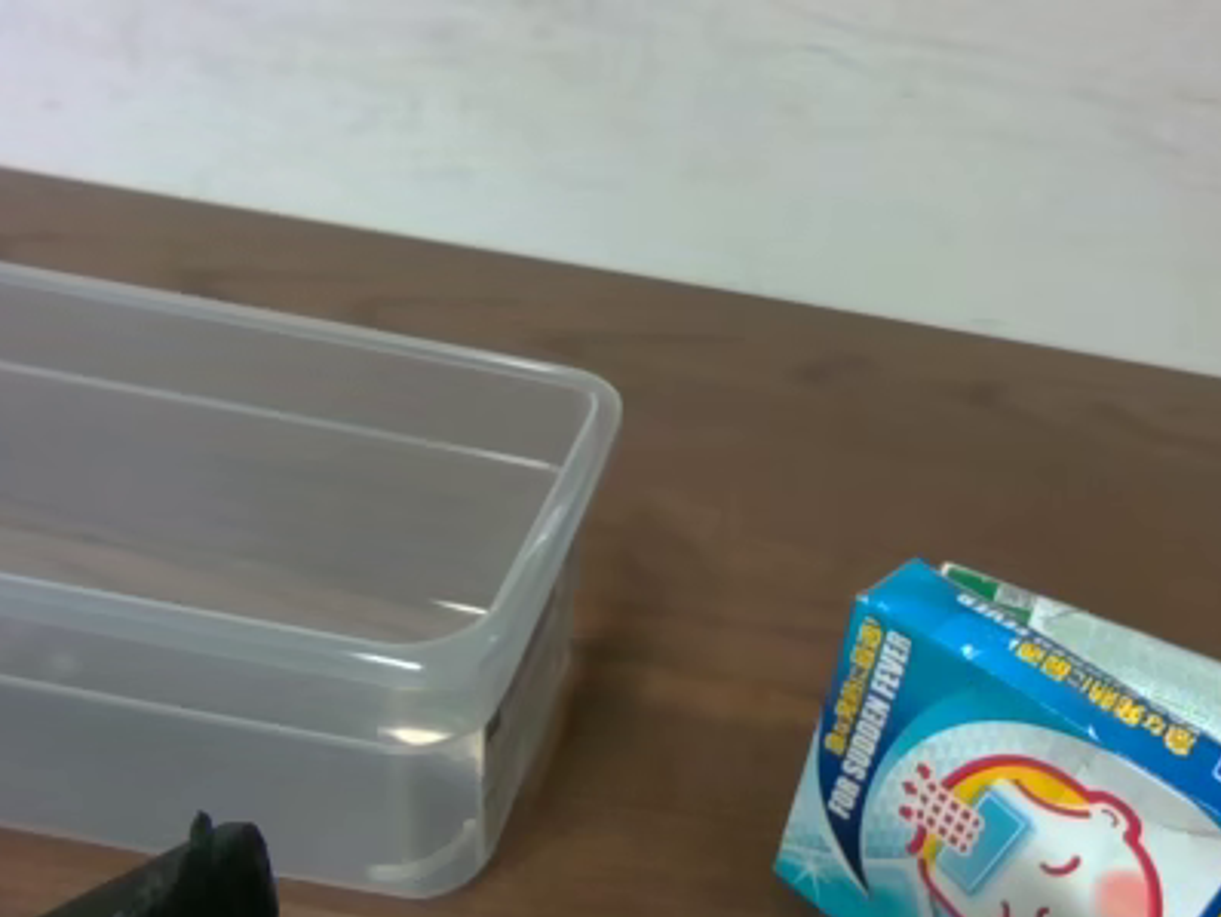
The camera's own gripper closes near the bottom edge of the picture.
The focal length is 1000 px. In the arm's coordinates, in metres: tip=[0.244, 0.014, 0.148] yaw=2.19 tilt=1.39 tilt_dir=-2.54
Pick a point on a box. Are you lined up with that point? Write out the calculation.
Box: at (188, 519)
Where the gripper would land if lowered vertically: below the image
Offset right in the image ≈ -0.181 m
Offset up in the image ≈ 0.213 m
Image right, in the arm's axes = (cos(yaw), sin(yaw)) = (cos(2.19), sin(2.19)) = (-0.580, 0.814)
Image up, in the arm's axes = (-sin(yaw), cos(yaw)) = (-0.814, -0.580)
Move = offset right × image right + offset up × image up = -0.181 × (-0.580, 0.814) + 0.213 × (-0.814, -0.580) = (-0.068, -0.271) m
Target = tip + move = (0.244, 0.014) + (-0.068, -0.271) = (0.176, -0.257) m
Distance to move = √((-0.068)² + (-0.271)²) = 0.279 m
Lined up (within 0.02 m)? 0.279 ≥ 0.02, so no
